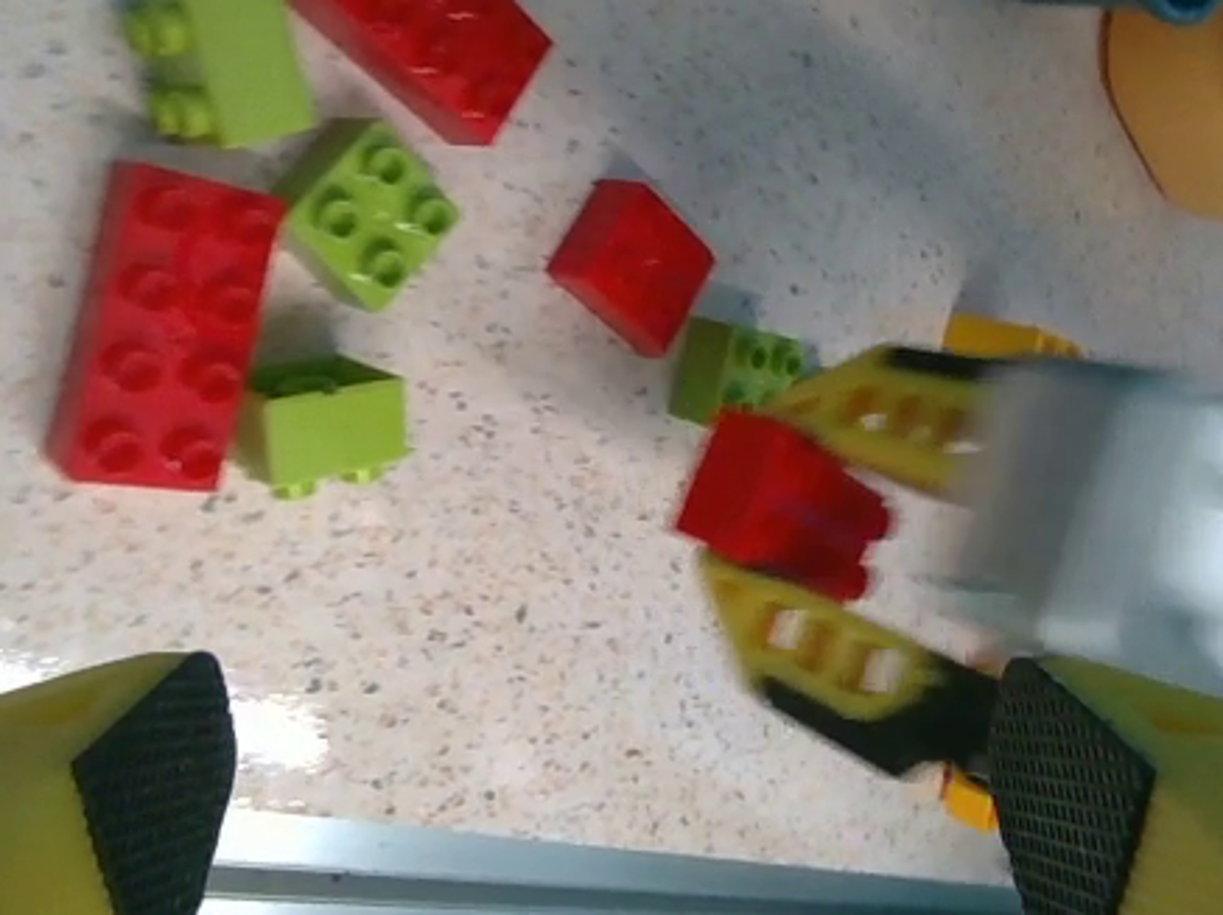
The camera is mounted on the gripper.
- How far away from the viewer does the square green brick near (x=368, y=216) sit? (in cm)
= 23.9
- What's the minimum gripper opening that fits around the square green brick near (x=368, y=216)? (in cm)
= 3.5
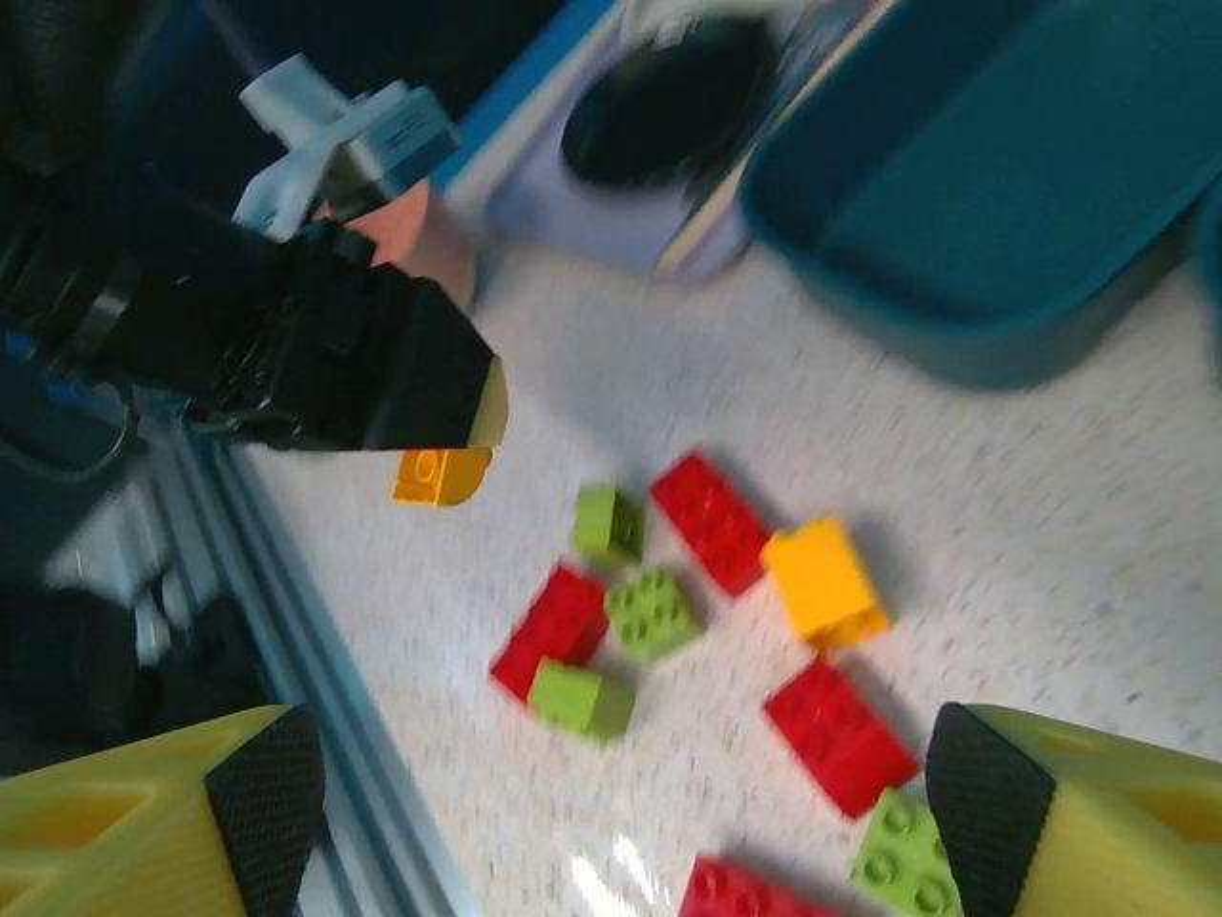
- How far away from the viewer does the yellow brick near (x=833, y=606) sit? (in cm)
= 26.6
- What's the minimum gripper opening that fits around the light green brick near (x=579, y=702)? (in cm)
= 2.3
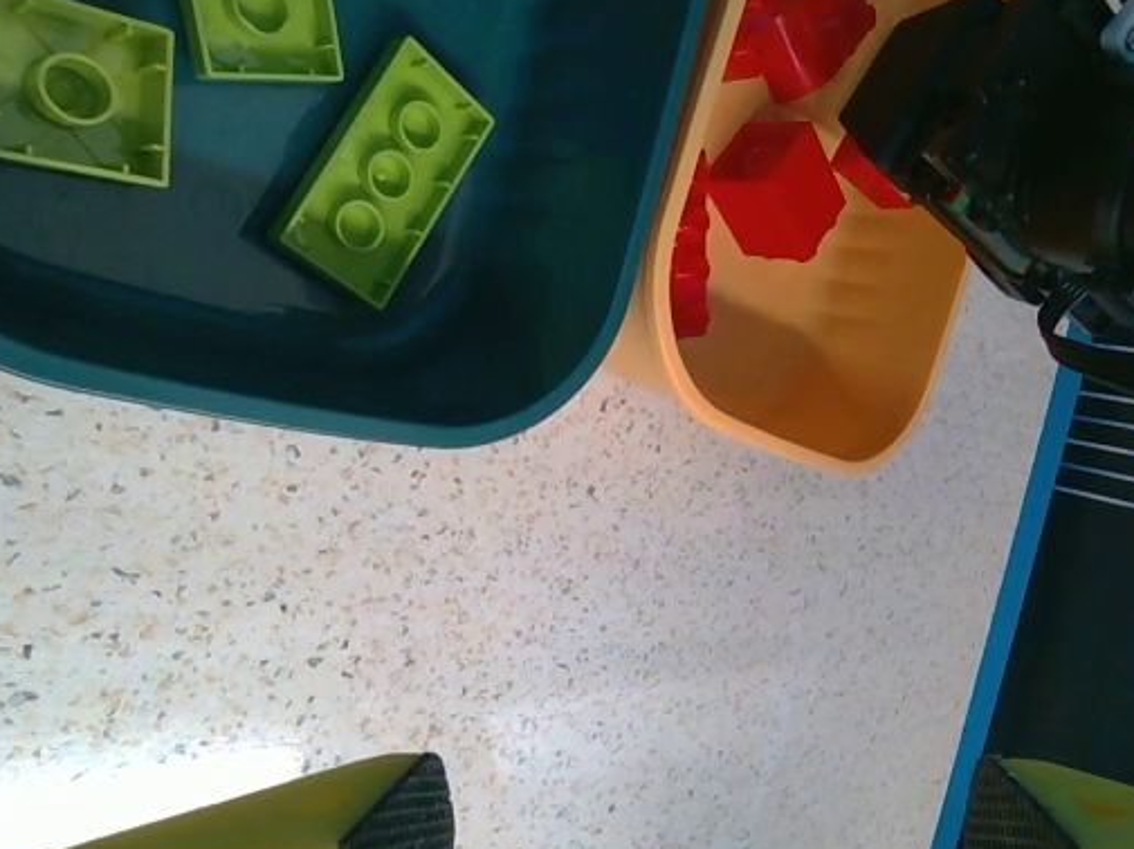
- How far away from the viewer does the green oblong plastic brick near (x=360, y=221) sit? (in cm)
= 22.8
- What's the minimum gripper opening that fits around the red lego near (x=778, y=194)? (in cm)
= 4.3
